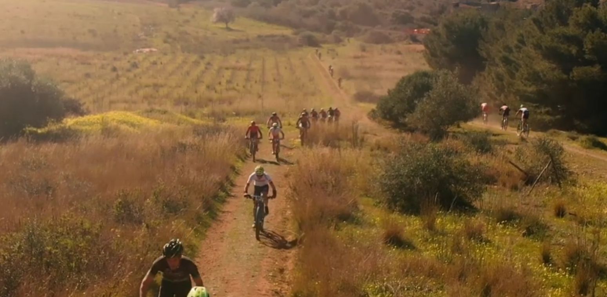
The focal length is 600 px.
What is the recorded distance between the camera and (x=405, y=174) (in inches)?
617

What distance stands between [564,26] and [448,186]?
86.8 ft

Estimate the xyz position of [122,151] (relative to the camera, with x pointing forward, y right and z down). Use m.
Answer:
(19.30, -5.88, 0.10)

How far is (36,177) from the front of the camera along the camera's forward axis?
14711 millimetres

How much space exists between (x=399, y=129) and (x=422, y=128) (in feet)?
19.5

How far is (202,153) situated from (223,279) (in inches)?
374

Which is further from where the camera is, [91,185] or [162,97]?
[162,97]

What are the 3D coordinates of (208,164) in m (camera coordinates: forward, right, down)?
(18.64, -2.98, 0.50)

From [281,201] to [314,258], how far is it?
6.14 m

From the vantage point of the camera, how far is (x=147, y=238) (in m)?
10.9

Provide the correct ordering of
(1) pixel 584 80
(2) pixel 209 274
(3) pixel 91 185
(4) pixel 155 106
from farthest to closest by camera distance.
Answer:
1. (4) pixel 155 106
2. (1) pixel 584 80
3. (3) pixel 91 185
4. (2) pixel 209 274

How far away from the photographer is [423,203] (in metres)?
14.7

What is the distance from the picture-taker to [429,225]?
13430 millimetres

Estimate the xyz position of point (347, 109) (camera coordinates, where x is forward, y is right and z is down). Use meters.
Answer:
(45.66, 3.35, -3.01)

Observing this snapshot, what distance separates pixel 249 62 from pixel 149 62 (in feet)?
44.1

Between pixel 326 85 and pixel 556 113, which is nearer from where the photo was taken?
pixel 556 113

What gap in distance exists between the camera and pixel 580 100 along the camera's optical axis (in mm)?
33406

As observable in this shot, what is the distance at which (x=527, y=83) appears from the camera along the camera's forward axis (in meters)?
36.3

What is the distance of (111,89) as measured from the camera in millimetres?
49781

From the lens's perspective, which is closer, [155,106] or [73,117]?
[73,117]

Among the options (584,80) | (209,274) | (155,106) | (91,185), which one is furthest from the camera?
(155,106)

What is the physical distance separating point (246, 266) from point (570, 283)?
19.2 feet

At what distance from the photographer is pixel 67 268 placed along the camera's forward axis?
889 centimetres
